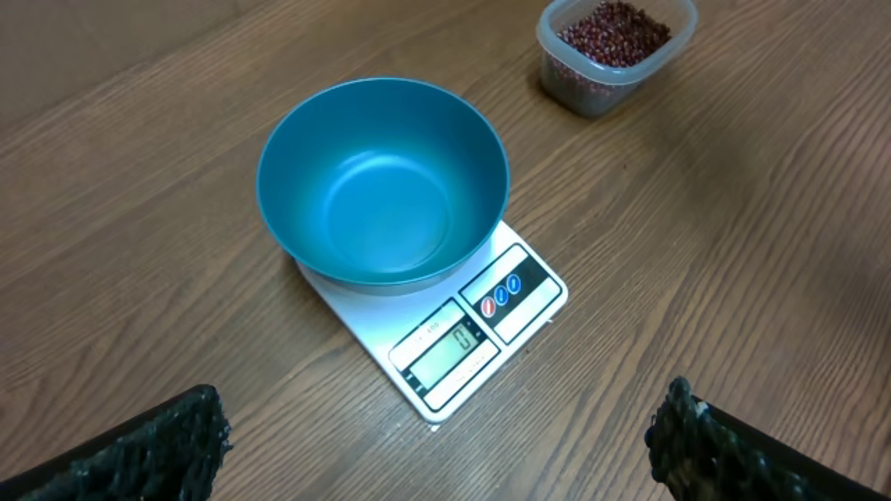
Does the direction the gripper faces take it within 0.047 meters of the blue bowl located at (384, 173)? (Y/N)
N

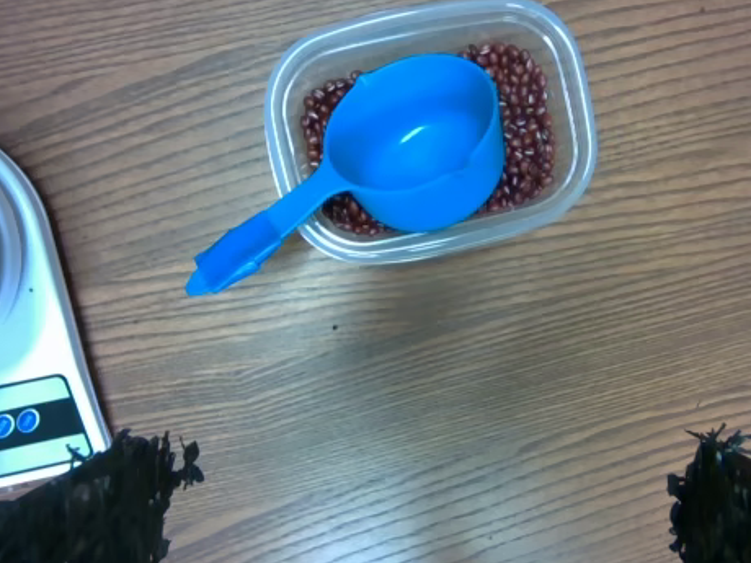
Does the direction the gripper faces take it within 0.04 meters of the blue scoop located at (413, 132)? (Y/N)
Y

